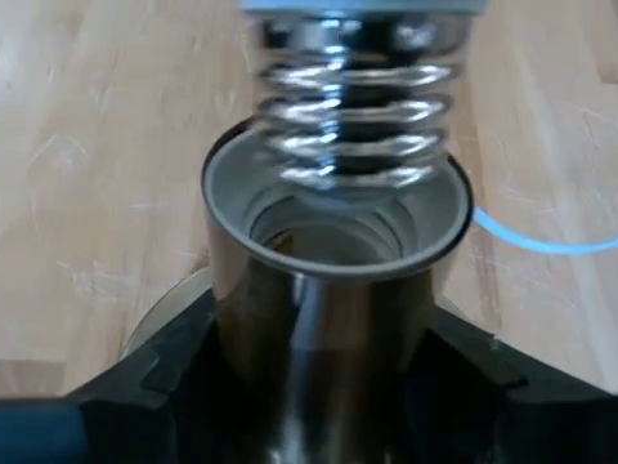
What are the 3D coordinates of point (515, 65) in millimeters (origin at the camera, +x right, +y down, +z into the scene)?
(115, -93, 245)

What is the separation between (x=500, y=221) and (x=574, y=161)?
0.181 ft

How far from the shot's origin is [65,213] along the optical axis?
191mm

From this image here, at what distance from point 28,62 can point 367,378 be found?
262 millimetres

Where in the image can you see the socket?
[335,258]

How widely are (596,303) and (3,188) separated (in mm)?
279

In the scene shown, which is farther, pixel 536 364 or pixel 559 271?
pixel 559 271

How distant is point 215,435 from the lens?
0.078m

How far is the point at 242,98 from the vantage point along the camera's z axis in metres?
0.224

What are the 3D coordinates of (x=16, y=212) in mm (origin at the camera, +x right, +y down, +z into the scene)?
(-141, -10, 190)

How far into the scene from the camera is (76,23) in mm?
240

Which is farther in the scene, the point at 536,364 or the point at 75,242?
the point at 75,242

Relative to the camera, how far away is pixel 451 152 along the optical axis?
0.218m

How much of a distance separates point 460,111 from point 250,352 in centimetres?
20.5

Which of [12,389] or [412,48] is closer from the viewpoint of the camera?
[412,48]

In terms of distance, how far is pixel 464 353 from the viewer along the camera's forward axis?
69mm

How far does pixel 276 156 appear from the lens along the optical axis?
2.32 inches

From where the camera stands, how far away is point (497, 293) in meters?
0.191
